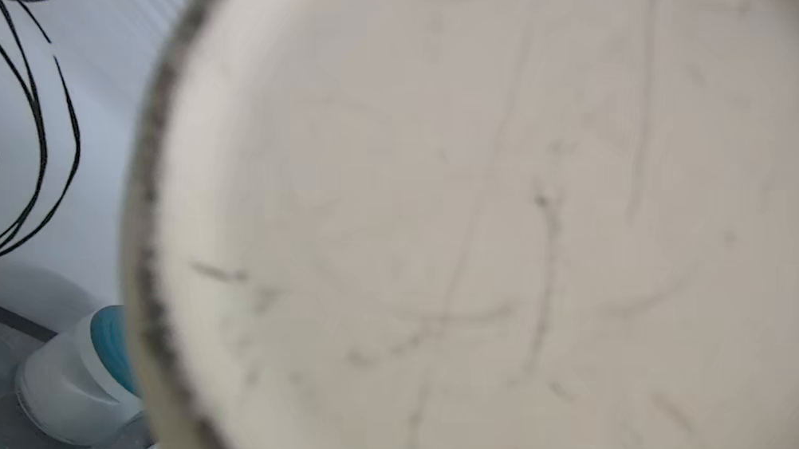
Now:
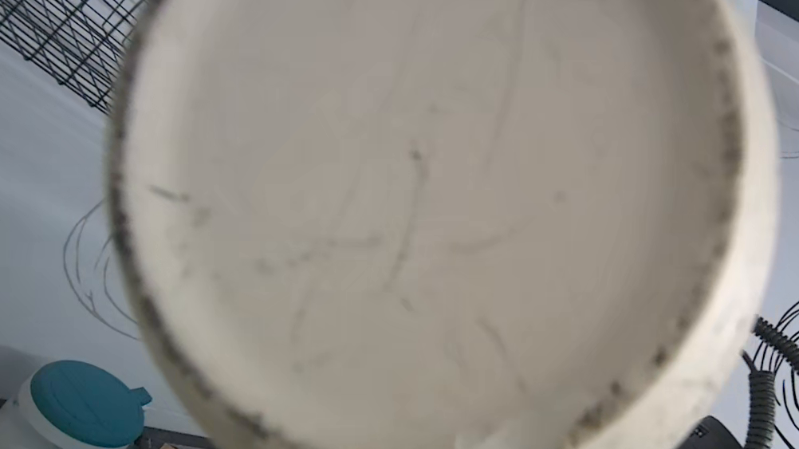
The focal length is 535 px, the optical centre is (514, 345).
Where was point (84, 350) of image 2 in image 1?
hidden
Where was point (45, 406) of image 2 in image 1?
[101, 347]
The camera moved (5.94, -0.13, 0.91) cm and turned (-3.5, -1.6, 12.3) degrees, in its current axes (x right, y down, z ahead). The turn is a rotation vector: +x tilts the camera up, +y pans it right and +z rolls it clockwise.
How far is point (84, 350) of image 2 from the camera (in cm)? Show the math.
Same point in image 1: hidden, so can't triangulate
Depth ≈ 52.3 cm
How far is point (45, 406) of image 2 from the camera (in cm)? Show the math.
Same point in image 1: (101, 347)
Lens distortion: small
Without the rotation = (101, 347) rotated by (3.5, 1.6, -12.3) degrees = (132, 399)
Parallax in x = 132 - 45 = 87 px
Pixels from centre = 132 - 514 = -382 px
Depth = (focal length * move right - pixels from centre * move ahead) / parallax = (535 * 5.94 - (-382) * 0.91) / 87 = (3177.9 - (-347.62)) / 87 = 3525.52 / 87 = 40.5 cm
